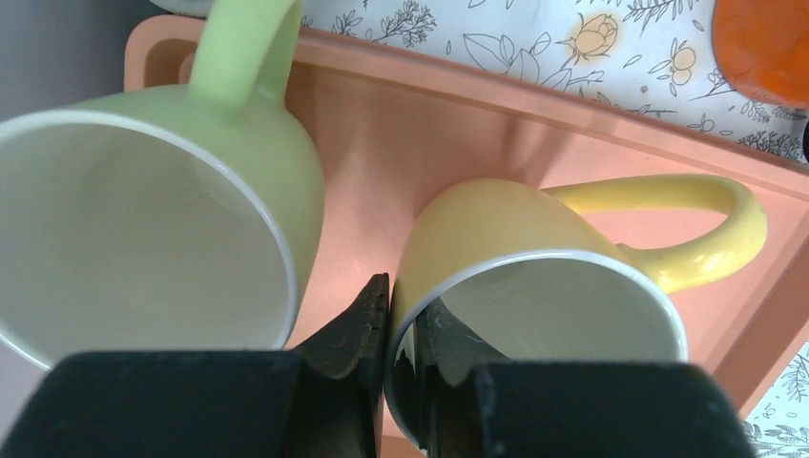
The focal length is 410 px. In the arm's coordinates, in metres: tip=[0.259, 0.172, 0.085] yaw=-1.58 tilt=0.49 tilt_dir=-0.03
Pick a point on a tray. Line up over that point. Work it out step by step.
Tray: pixel (429, 124)
Going straight down, the gripper lands at: (400, 284)
Error right in the image ≈ 0.014 m
Error up in the image ≈ 0.049 m
Image right, in the arm's axes = (cos(yaw), sin(yaw)) = (cos(-1.58), sin(-1.58)) = (-0.009, -1.000)
Image up, in the arm's axes = (-sin(yaw), cos(yaw)) = (1.000, -0.009)
Move = error right × image right + error up × image up = 0.014 × (-0.009, -1.000) + 0.049 × (1.000, -0.009) = (0.049, -0.014) m
Goal = tip + move = (0.259, 0.172) + (0.049, -0.014) = (0.308, 0.158) m
Length of the move = √(0.049² + (-0.014)²) = 0.051 m
Lined up already (within 0.02 m)? 0.051 ≥ 0.02, so no
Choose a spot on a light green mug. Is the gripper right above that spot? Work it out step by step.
Light green mug: pixel (258, 144)
Going straight down, the gripper lands at: (400, 284)
Error right in the image ≈ -0.037 m
Error up in the image ≈ 0.056 m
Image right, in the arm's axes = (cos(yaw), sin(yaw)) = (cos(-1.58), sin(-1.58)) = (-0.009, -1.000)
Image up, in the arm's axes = (-sin(yaw), cos(yaw)) = (1.000, -0.009)
Move = error right × image right + error up × image up = -0.037 × (-0.009, -1.000) + 0.056 × (1.000, -0.009) = (0.056, 0.036) m
Goal = tip + move = (0.259, 0.172) + (0.056, 0.036) = (0.315, 0.208) m
Length of the move = √(0.056² + 0.036²) = 0.067 m
Lined up (within 0.02 m)? 0.067 ≥ 0.02, so no
